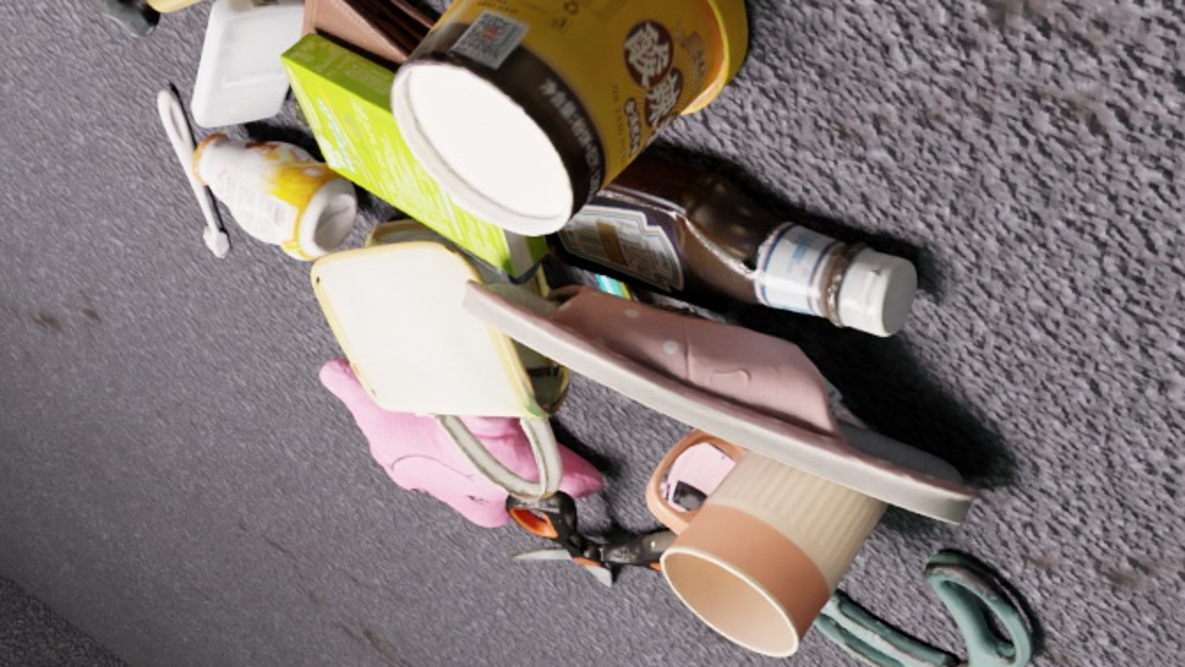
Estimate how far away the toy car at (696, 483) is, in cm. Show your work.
Edges: (718, 437), (654, 517)
Real size across the view ≈ 6.2 cm
Size in the image = sqrt((718 - 654)^2 + (517 - 437)^2) = 102 px
Focal length ≈ 1620 px
Depth = focal length * real size / size in the image = 1620 * 6.2 / 102 = 98.5 cm
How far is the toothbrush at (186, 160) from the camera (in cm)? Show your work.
Edges: (163, 89), (224, 257)
Real size across the view ≈ 12.7 cm
Size in the image = sqrt((224 - 163)^2 + (257 - 89)^2) = 179 px
Depth = focal length * real size / size in the image = 1620 * 12.7 / 179 = 114.9 cm
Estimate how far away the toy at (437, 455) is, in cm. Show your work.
Edges: (327, 360), (597, 493)
Real size across the view ≈ 20.6 cm
Size in the image = sqrt((597 - 327)^2 + (493 - 360)^2) = 301 px
Depth = focal length * real size / size in the image = 1620 * 20.6 / 301 = 110.9 cm
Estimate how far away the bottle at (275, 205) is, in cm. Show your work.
Edges: (199, 142), (347, 238)
Real size across the view ≈ 11.1 cm
Size in the image = sqrt((347 - 199)^2 + (238 - 142)^2) = 176 px
Depth = focal length * real size / size in the image = 1620 * 11.1 / 176 = 102.2 cm
